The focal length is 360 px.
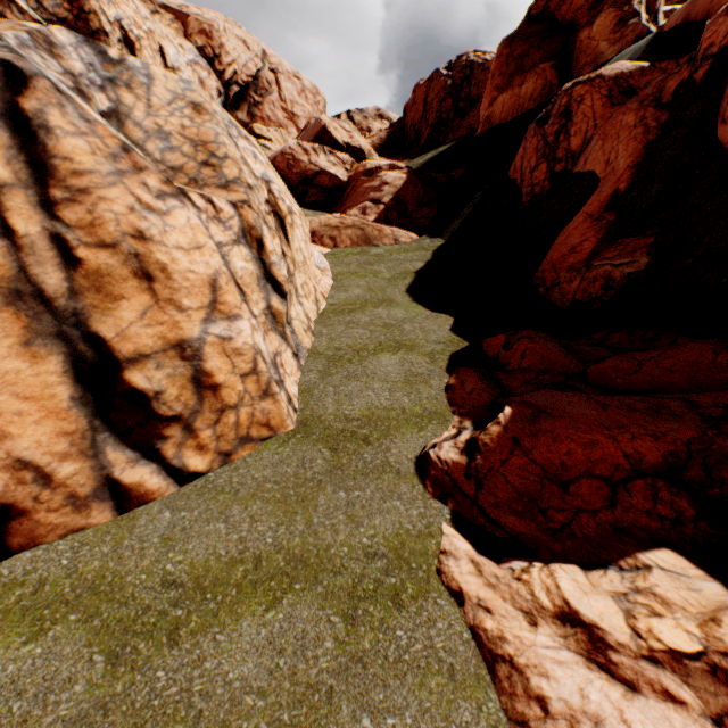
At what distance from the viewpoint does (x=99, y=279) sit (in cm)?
610

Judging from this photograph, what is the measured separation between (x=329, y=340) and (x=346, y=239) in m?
9.97

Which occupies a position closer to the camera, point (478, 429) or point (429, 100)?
point (478, 429)

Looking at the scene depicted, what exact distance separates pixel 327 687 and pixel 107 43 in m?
55.6

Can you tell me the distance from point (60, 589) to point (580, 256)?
14.4 meters

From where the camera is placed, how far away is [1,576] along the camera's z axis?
5230 millimetres

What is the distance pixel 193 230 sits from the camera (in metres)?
7.36

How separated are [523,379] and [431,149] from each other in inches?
1747

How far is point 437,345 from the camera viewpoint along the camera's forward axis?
10.9m

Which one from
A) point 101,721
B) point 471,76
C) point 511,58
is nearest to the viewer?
point 101,721

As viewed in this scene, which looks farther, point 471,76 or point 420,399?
point 471,76

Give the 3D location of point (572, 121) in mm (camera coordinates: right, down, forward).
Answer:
(7943, -9242, 13852)

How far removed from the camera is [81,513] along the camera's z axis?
586cm

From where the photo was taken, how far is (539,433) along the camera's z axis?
6352 millimetres

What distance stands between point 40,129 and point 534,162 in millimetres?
16074

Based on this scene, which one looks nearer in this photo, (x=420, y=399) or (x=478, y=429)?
(x=478, y=429)

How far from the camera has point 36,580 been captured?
17.2 feet

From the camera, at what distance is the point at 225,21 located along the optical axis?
6053cm

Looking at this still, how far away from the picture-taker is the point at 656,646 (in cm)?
431

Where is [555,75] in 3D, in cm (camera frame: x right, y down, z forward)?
(1279, -1925, 2430)

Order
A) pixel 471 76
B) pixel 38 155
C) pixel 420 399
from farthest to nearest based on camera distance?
pixel 471 76
pixel 420 399
pixel 38 155

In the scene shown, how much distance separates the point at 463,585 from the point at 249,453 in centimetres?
456

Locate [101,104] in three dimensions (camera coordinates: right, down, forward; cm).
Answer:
(-562, -557, 780)
